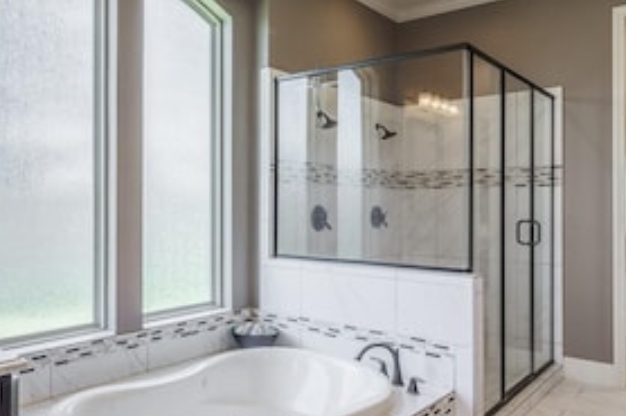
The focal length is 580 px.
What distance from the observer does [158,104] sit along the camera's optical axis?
296 centimetres

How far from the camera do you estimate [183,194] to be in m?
3.12

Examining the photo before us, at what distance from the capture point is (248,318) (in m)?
3.35

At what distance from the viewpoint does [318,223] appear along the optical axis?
3.45 m

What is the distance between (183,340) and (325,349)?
775 mm

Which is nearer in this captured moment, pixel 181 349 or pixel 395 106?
pixel 181 349

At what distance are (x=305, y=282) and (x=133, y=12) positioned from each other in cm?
169

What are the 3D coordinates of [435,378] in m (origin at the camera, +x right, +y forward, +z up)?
(0.55, 2.84, -0.81)

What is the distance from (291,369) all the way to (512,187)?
5.84 ft

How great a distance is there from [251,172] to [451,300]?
1.35m

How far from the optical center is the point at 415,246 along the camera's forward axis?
3.37 meters

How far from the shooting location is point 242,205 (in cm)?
338

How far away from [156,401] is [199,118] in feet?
5.12

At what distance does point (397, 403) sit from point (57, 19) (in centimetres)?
229

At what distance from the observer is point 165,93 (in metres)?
3.00

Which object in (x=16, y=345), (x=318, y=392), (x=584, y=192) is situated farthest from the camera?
(x=584, y=192)

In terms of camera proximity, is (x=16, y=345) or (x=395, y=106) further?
(x=395, y=106)

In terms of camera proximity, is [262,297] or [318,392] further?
[262,297]

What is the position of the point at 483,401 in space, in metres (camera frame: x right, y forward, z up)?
(0.78, 2.92, -0.93)

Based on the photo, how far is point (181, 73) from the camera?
10.2 ft

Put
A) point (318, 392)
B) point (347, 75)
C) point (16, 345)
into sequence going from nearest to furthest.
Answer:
point (16, 345), point (318, 392), point (347, 75)

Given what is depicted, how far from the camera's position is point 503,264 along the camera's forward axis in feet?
11.6

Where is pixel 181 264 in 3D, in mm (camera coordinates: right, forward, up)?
(-748, 3120, -314)
